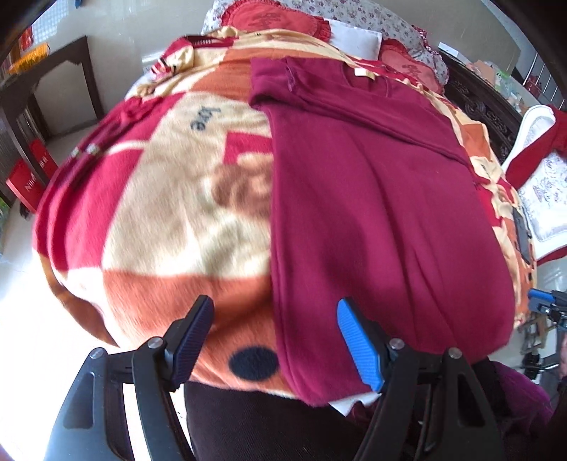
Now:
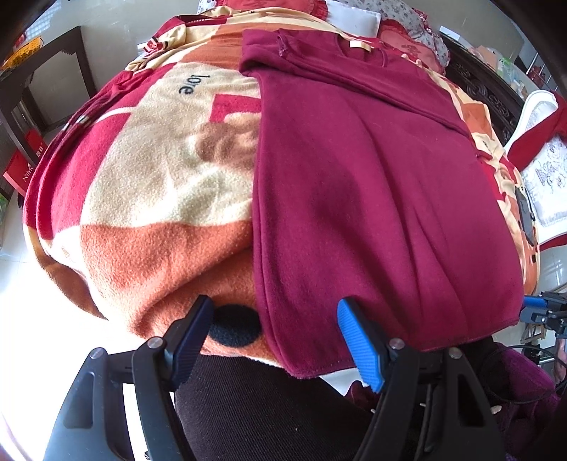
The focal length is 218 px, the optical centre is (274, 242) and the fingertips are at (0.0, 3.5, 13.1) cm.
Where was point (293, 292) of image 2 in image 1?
[307, 337]
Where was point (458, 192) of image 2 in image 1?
[456, 226]
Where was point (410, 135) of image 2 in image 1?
[413, 171]
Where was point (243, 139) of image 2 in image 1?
[257, 184]
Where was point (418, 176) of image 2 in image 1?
[419, 216]
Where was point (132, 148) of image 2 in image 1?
[149, 190]
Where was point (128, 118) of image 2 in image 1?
[142, 155]
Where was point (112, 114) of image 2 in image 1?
[125, 148]
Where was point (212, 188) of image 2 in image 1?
[232, 239]
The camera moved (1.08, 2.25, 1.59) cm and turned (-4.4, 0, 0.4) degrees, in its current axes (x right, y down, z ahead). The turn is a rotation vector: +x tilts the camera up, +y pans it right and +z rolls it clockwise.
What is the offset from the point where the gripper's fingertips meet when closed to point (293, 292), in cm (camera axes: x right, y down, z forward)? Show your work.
Same point in image 1: (307, 337)
Lens distortion: too large to triangulate
Depth: about 11.5 cm
Right of the camera = (x - centre x) * depth / focal length = (293 - 274) * 11.5 / 218 = 1.0 cm
Down from the camera = (y - centre y) * depth / focal length = (292 - 242) * 11.5 / 218 = 2.6 cm
Offset = (right, down, depth) - fingertips = (1.0, 2.6, 11.5) - (0.0, 3.5, 13.1) = (1.0, -0.9, -1.6) cm
Between the fingers? maybe
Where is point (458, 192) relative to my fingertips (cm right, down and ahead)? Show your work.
Same point in image 1: (456, 226)
Lens distortion: too large to triangulate
Depth: about 18.2 cm
Right of the camera: about 21.6 cm
Down from the camera: about -5.9 cm
Offset = (right, down, depth) - fingertips = (21.6, -5.9, 18.2) - (0.0, 3.5, 13.1) = (21.6, -9.4, 5.1) cm
Between the fingers? no
